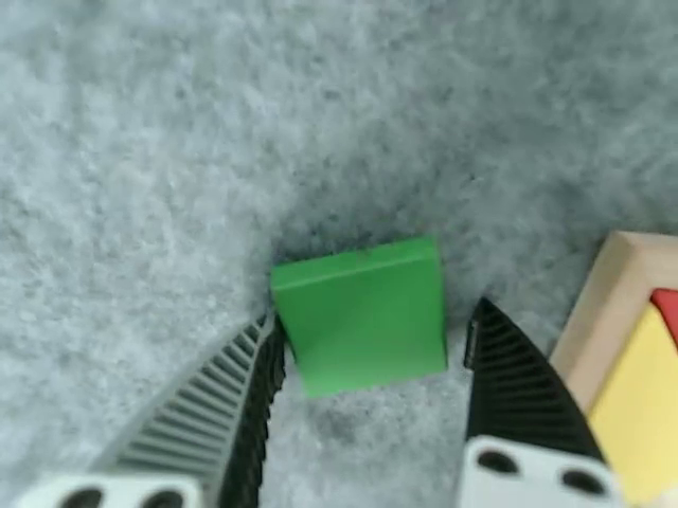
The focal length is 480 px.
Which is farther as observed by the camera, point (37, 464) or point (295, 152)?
point (37, 464)

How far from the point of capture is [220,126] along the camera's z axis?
0.310ft

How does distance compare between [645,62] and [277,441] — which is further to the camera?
[277,441]

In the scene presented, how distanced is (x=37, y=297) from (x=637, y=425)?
150mm

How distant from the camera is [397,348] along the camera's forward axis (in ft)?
0.367

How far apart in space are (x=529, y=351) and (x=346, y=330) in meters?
0.039

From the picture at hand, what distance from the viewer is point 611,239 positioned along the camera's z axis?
0.108m

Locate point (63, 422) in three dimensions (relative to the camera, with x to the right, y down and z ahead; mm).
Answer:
(-72, 44, 125)

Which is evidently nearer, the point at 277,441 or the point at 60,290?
the point at 60,290

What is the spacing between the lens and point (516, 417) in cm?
8.4

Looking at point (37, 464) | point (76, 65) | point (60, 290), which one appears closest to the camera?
point (76, 65)

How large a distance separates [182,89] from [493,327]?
0.082 metres

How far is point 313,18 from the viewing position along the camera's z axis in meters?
0.087

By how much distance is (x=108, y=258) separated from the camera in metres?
0.106

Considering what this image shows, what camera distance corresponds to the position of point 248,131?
0.312ft

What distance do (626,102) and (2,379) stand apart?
15.6 centimetres

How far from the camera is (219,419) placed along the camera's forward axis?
0.085 metres

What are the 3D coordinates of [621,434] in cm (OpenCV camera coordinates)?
(7.3, 4.6, 12.4)

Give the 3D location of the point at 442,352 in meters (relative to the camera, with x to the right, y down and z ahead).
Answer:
(0.025, 0.023, 0.114)

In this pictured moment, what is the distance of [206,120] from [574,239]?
8.5 centimetres

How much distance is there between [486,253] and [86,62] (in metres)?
0.091

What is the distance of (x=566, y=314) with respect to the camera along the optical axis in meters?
0.119

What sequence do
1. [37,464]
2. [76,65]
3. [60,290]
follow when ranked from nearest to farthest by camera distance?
[76,65]
[60,290]
[37,464]
